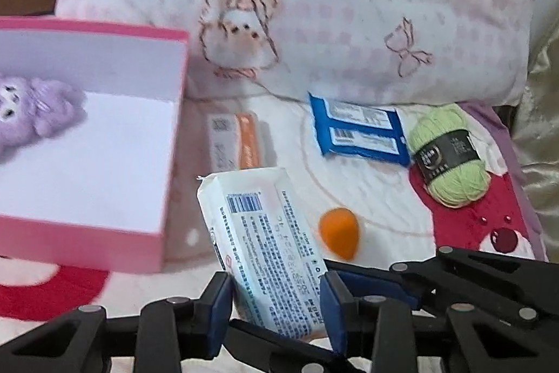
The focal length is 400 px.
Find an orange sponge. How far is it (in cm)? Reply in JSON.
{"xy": [338, 231], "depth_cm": 38.5}
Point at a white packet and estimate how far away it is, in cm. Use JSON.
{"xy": [263, 244], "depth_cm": 16.0}
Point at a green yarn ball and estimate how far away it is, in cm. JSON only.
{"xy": [452, 158], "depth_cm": 42.5}
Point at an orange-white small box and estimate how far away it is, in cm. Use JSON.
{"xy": [238, 138], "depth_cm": 40.4}
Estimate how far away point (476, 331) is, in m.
0.083
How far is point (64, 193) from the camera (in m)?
0.359
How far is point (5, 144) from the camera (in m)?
0.349
